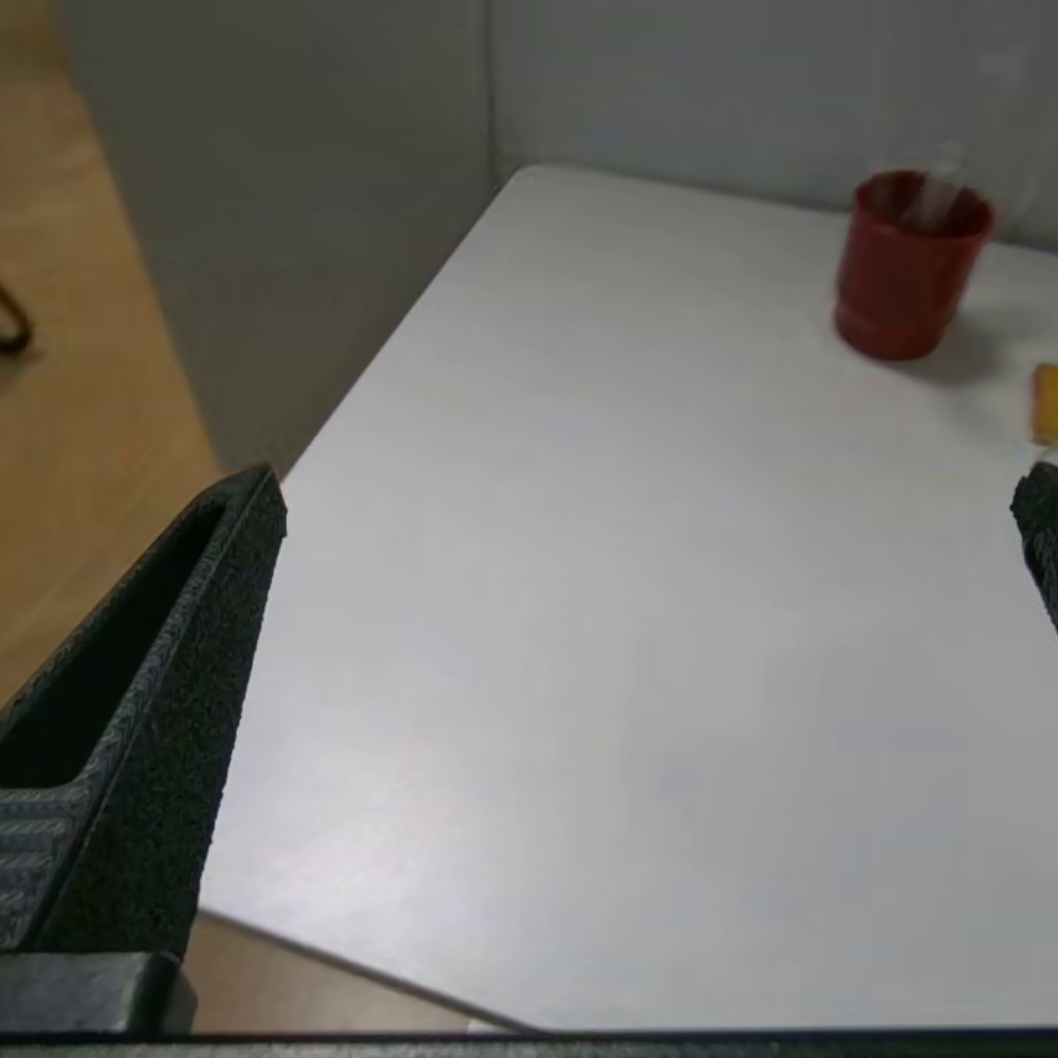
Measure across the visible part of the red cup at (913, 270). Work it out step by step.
Physical span ≈ 7.3 cm
Edges: (844, 247), (964, 287)
Apparent span = √((964 − 844)² + (287 − 247)²) = 126 px
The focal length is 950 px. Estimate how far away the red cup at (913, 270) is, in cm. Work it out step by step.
Depth = focal length × physical span ÷ apparent span = 950 × 7.3 ÷ 126 = 55.0 cm
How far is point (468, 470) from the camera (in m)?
0.521
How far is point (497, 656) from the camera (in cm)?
43.7
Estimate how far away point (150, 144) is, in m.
0.879
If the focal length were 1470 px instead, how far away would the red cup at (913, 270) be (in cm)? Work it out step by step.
Depth = focal length × physical span ÷ apparent span = 1470 × 7.3 ÷ 126 = 85.2 cm
